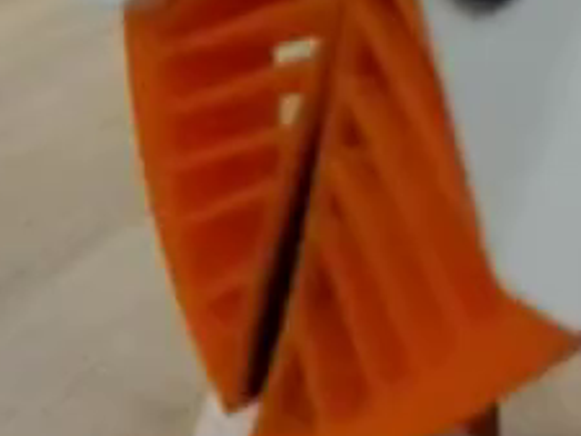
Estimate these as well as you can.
**Need depth of pixel (x=11, y=218) from the camera. A rough figure will do.**
447 millimetres

**Pixel (x=256, y=321) is it farther from camera than pixel (x=517, y=285)?**
yes

**What depth does the camera see pixel (x=158, y=47) at? A rough figure will do.**
149 millimetres

**How far off is pixel (x=486, y=241) from whoever took this picture? A rough figure will do.**
98 millimetres

